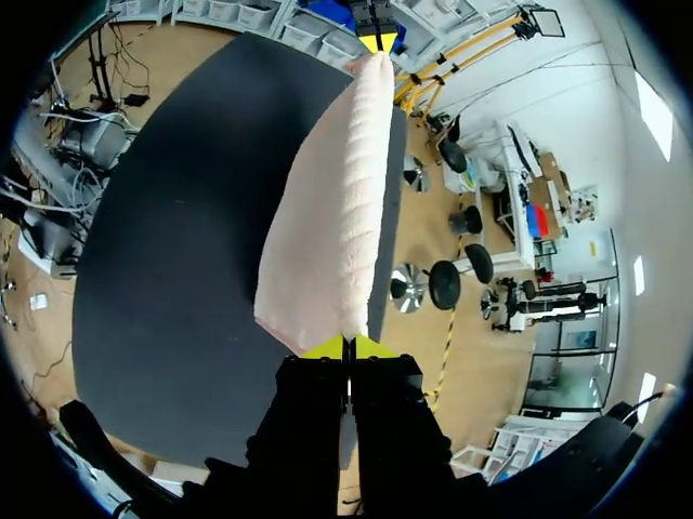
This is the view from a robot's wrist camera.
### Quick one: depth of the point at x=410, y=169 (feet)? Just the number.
5.5

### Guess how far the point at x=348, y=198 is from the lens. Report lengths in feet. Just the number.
0.4

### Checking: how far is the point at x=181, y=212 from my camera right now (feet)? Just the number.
1.1

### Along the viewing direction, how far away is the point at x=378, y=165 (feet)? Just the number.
0.4

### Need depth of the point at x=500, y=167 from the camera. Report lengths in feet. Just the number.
6.6

